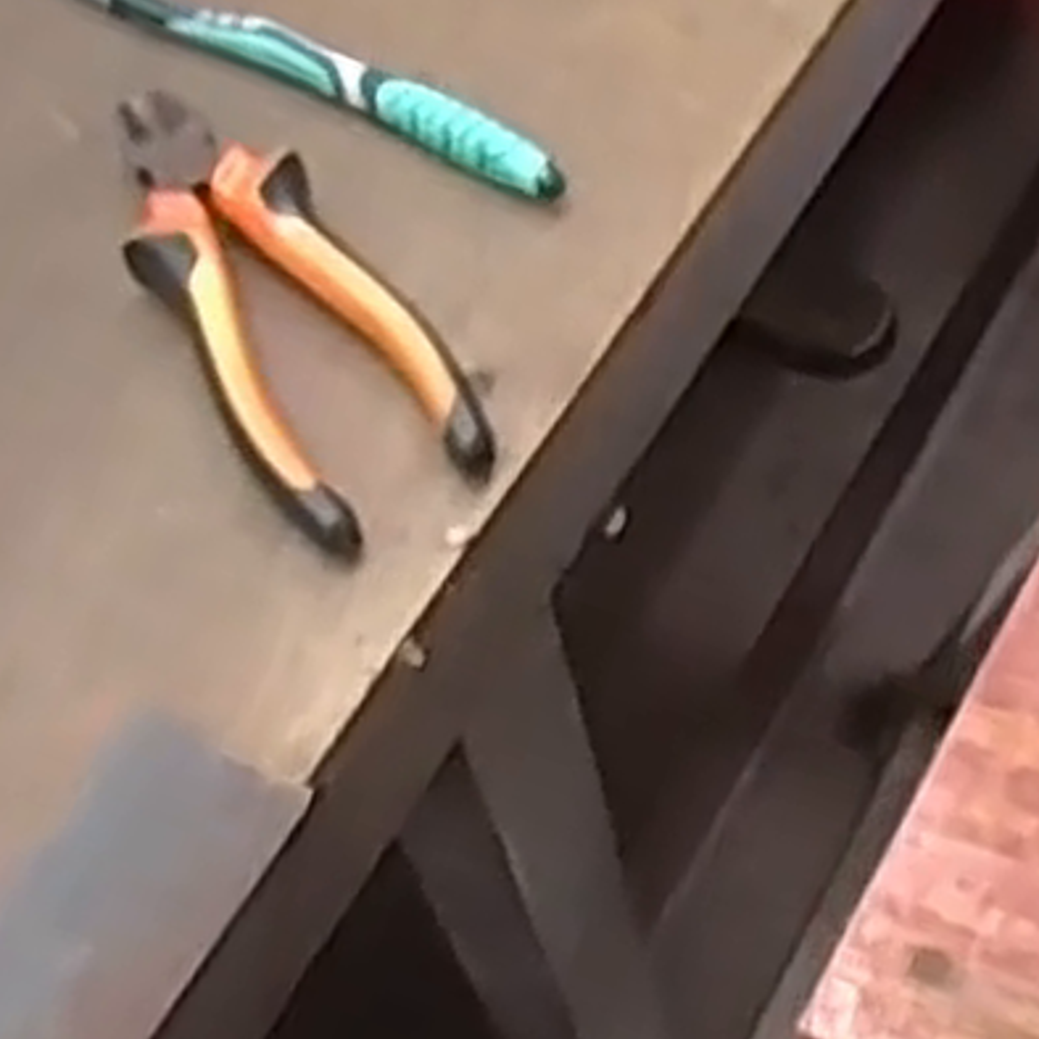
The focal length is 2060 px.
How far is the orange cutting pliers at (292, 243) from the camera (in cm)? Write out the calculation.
Opposite edges: (126, 100), (485, 478)
True span parallel to the image plane: about 13.6 cm
Span in the image = sqrt((485 - 126)^2 + (478 - 100)^2) = 521 px
Depth = focal length * true span / span in the image = 2060 * 13.6 / 521 = 53.8 cm
